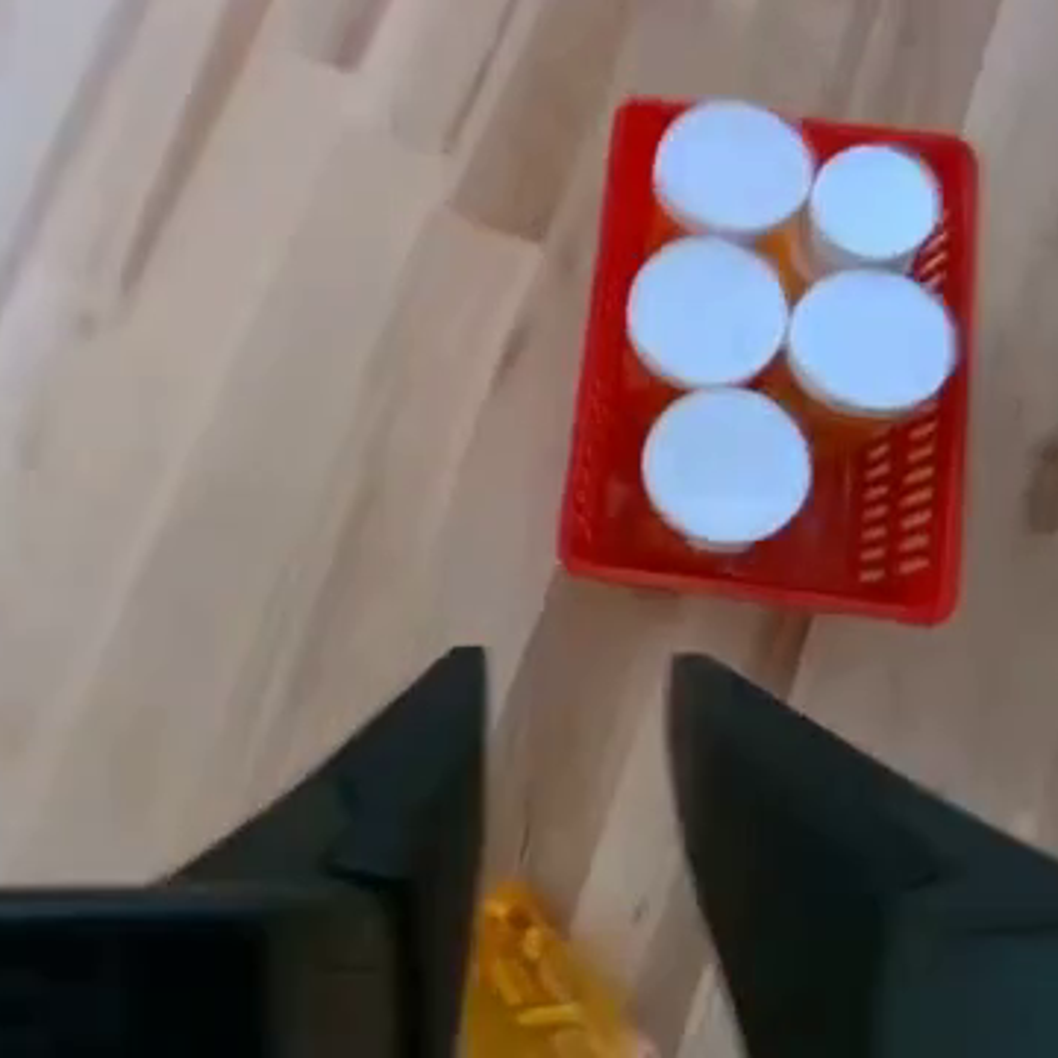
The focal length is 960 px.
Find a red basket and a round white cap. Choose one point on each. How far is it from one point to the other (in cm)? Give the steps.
Red basket: pixel (865, 553), depth ≈ 31.1 cm
Round white cap: pixel (709, 310), depth ≈ 27.0 cm
Gap in the image plane ≈ 9.2 cm
Depth gap = 31.1 − 27.0 = 4.1 cm
Distance = √(gap in the image plane² + depth gap²) = √(9.2² + 4.1²) = 10.1 cm
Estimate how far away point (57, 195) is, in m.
0.36
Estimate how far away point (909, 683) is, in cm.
31.8
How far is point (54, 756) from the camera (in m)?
0.32
